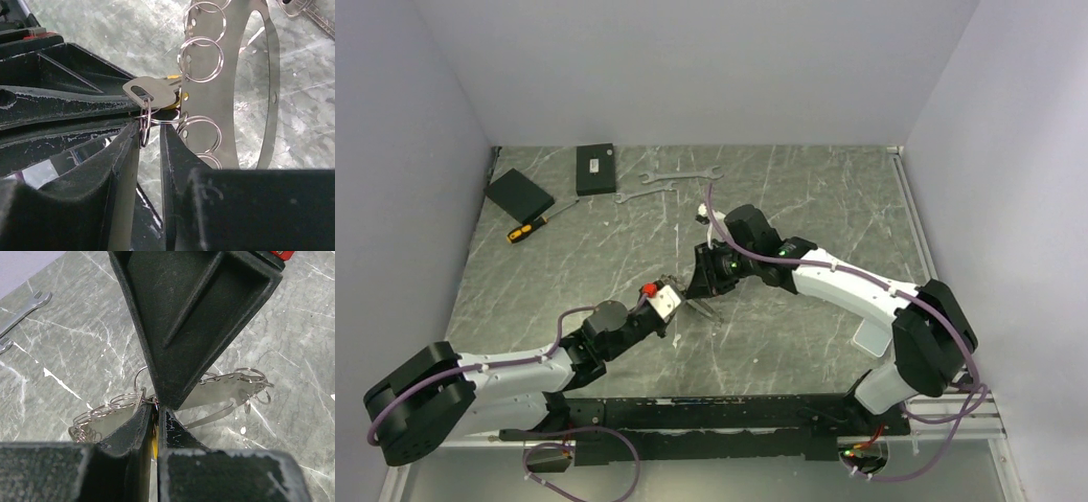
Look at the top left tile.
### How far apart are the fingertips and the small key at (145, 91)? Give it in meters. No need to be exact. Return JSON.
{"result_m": 0.02}

